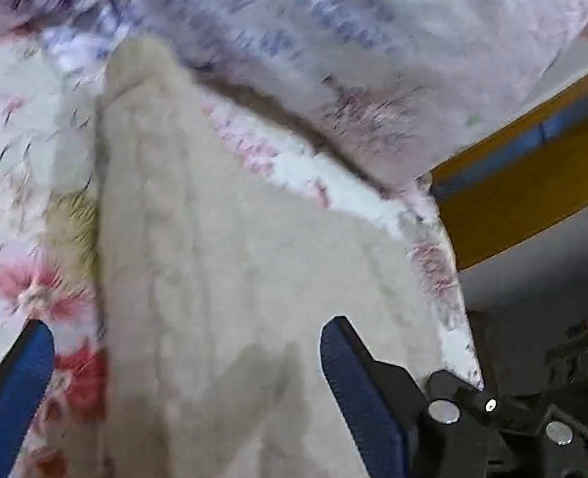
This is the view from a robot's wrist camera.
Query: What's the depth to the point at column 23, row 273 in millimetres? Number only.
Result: 129
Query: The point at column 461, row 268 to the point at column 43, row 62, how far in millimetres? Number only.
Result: 1778
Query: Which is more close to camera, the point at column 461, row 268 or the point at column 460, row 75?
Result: point at column 460, row 75
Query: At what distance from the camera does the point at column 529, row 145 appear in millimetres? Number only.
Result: 1581
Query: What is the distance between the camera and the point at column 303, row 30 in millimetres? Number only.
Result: 263
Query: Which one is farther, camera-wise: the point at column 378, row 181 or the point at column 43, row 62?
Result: point at column 378, row 181
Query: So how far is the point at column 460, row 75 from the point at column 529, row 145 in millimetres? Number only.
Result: 1515
